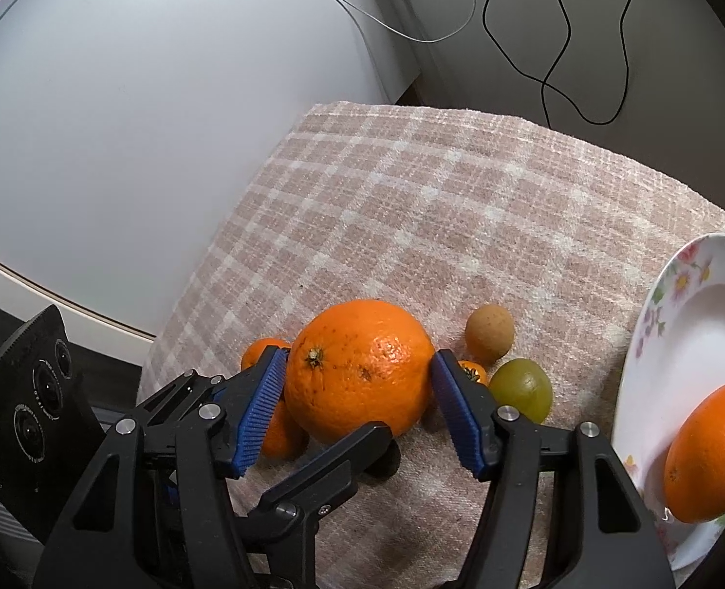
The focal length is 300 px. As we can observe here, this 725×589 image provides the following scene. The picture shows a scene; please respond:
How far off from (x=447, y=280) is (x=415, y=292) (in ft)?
0.07

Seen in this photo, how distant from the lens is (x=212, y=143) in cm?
26.9

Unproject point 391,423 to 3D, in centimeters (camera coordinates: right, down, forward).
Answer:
(1.3, 5.5, 11.9)

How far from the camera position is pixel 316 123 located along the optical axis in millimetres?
288

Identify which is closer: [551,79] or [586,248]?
[586,248]

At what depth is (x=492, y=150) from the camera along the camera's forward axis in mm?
187

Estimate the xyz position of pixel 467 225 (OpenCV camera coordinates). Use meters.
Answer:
(0.066, -0.042, 0.176)

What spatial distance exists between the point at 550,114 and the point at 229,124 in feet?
1.57

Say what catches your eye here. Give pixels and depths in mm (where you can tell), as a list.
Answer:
- floral plate (664,311)
- big orange (360,369): 119 mm
- brown round fruit (490,334): 132 mm
- tiny orange fruit (474,373)
- green fruit (521,396): 110 mm

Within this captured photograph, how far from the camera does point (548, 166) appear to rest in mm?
164

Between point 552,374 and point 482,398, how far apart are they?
7.2cm

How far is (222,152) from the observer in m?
0.28

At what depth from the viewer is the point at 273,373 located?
0.352 ft

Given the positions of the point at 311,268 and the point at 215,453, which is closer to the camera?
the point at 215,453

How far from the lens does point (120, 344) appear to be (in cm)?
26.5

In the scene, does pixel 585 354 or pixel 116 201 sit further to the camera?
pixel 116 201

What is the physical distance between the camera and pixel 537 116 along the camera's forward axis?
0.38 meters

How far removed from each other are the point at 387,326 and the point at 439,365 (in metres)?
0.03
